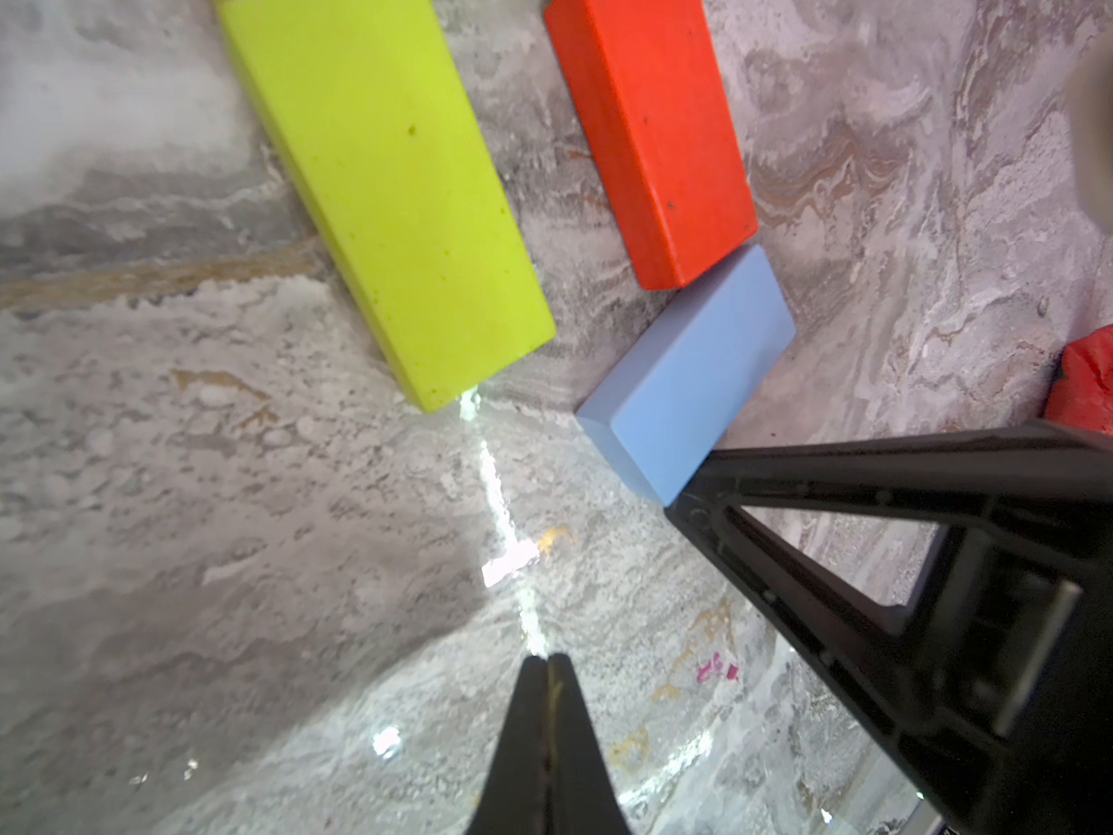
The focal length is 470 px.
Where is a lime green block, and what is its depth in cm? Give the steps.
Pixel: (350, 76)
Edges: (310, 212), (482, 140)
Apparent span = sqrt((482 - 310)^2 + (212 - 140)^2) = 186 px
True span ≈ 3.0 cm
Depth = focal length * true span / apparent span = 470 * 3.0 / 186 = 7.6 cm
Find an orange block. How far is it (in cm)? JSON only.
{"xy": [633, 47], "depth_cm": 9.2}
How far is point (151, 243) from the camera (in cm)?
7.2
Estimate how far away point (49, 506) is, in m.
0.071
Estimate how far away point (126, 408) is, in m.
0.074
